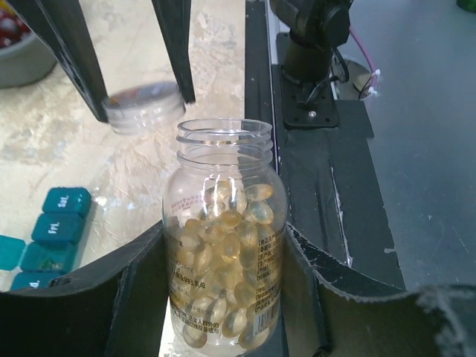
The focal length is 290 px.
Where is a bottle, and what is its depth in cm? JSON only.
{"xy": [225, 206], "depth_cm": 9.9}
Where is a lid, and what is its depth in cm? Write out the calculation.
Pixel: (136, 111)
Endpoints: (108, 118), (182, 97)
Size in the image = √((182 - 108)² + (118 - 97)²) = 77 px
True size ≈ 3.7 cm
Depth = focal length × true size / size in the image = 290 × 3.7 / 77 = 13.9 cm
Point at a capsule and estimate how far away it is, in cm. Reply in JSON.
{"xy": [233, 325], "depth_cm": 11.2}
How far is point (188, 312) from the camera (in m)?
0.114
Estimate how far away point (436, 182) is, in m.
0.330
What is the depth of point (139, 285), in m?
0.093
